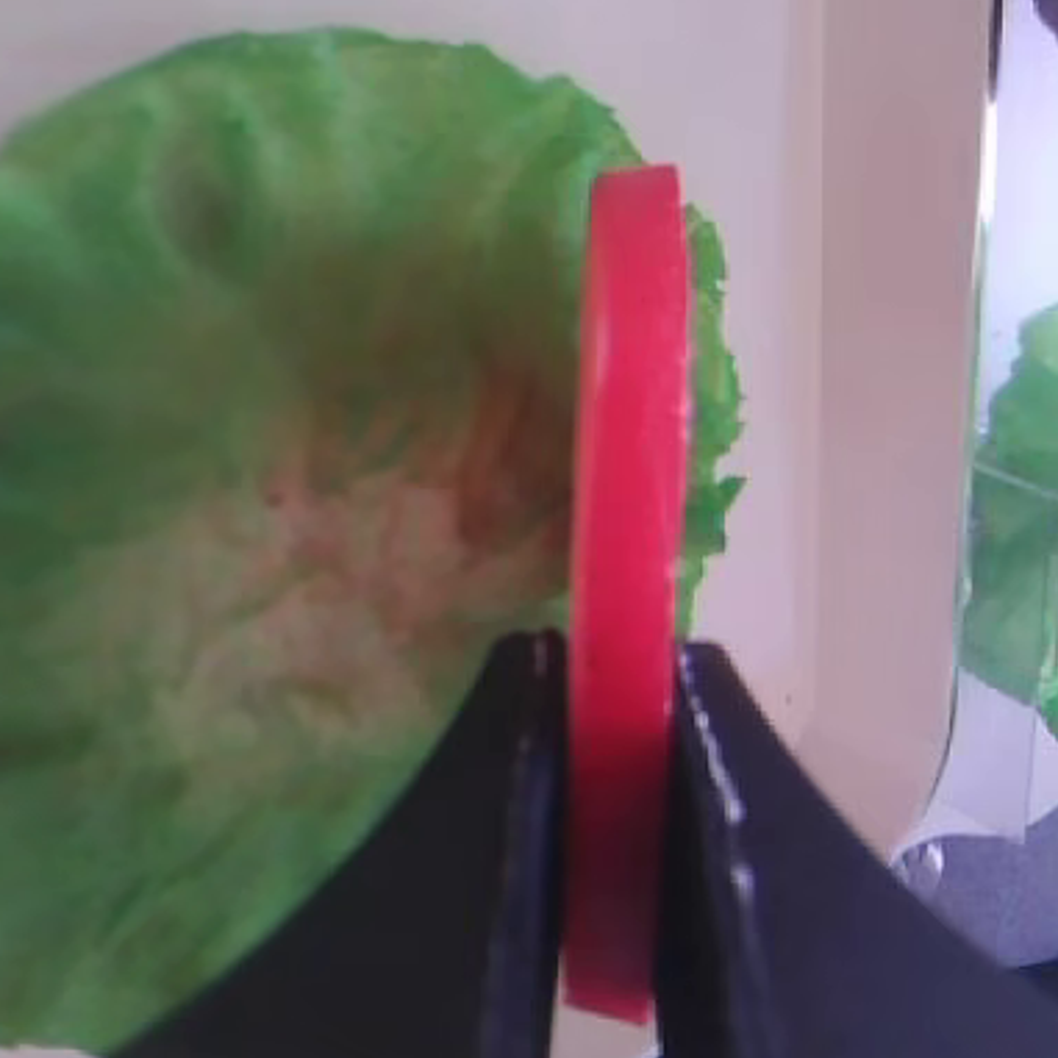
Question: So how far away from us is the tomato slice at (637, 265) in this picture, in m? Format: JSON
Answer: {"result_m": 0.102}

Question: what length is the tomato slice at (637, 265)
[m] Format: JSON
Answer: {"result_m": 0.066}

